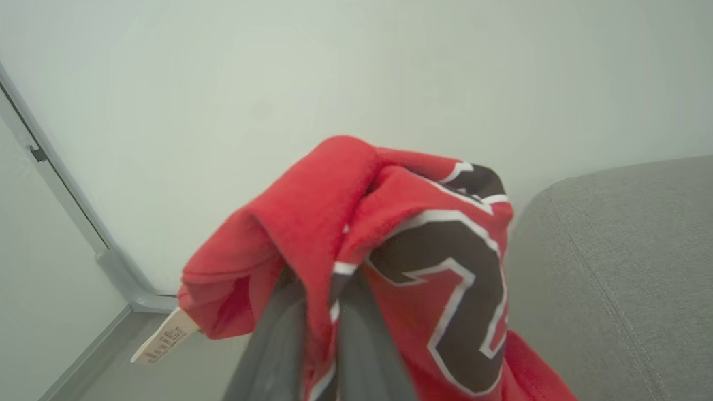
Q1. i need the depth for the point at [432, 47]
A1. about 45.5 centimeters

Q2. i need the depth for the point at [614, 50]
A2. about 41.8 centimeters

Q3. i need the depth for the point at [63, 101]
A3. about 59.8 centimeters

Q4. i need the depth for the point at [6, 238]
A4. about 56.7 centimeters

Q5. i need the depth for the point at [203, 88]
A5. about 54.1 centimeters

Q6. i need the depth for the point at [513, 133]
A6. about 49.0 centimeters

